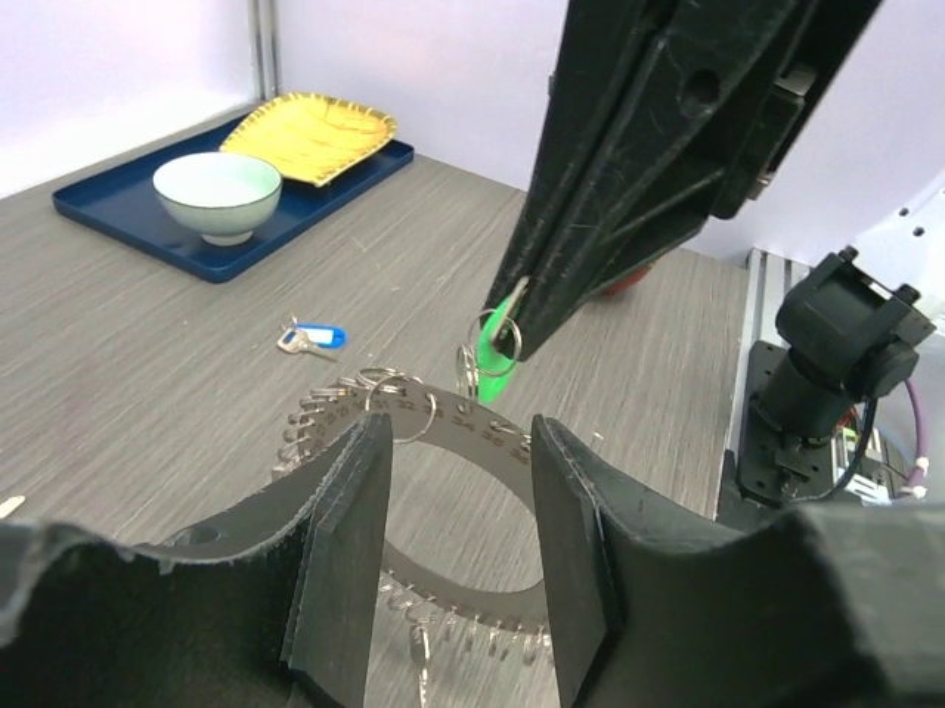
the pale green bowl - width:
97 mm
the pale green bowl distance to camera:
560 mm
